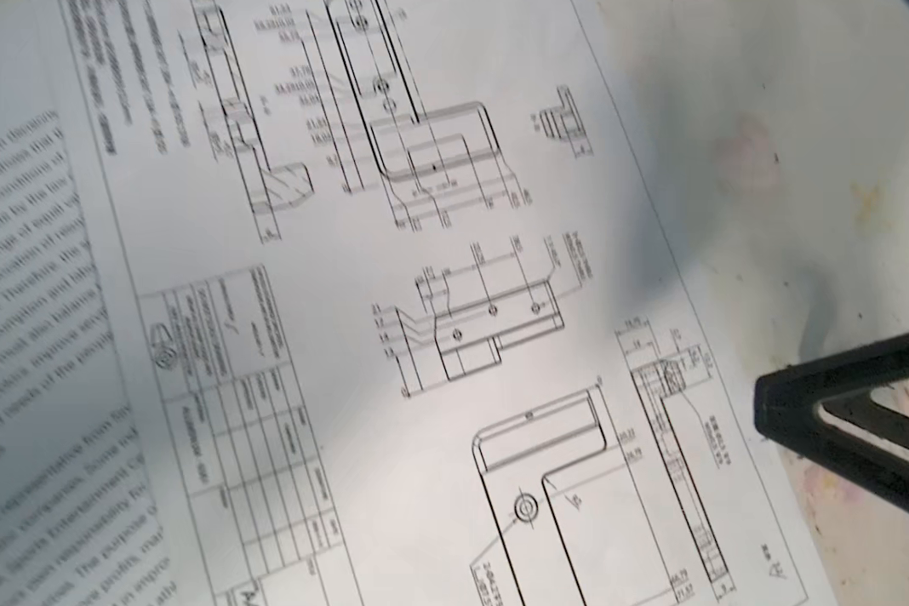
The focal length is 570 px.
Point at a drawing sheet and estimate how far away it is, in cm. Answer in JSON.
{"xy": [472, 492], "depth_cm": 18.5}
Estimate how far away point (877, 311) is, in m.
0.25
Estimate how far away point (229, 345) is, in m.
0.17
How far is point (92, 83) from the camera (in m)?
0.18
